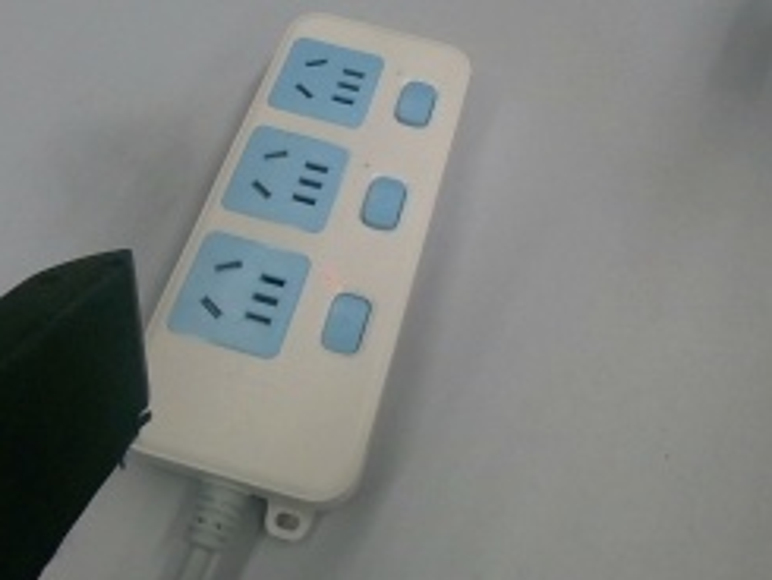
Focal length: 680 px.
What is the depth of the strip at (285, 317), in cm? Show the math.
Physical size ≈ 7.0 cm
Endpoints: (168, 285), (396, 348)
Apparent size = √((396 − 168)² + (348 − 285)²) = 237 px
Distance from the camera = focal length × physical size / apparent size = 680 × 7.0 / 237 = 20.1 cm
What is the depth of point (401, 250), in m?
0.213
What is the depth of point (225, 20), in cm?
29.0
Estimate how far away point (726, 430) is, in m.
0.223
